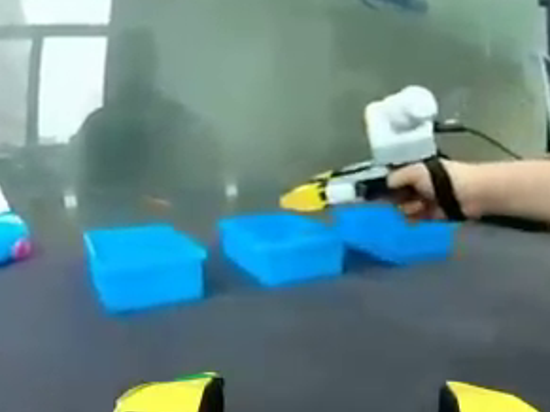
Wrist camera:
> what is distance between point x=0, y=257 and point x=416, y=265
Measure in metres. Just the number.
0.589
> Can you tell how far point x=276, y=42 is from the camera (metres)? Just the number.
0.726
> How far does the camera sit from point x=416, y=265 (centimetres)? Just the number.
52.3
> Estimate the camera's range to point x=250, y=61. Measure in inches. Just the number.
27.9
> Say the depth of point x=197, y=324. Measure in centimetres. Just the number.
36.2
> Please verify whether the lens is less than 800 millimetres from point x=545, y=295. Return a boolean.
true
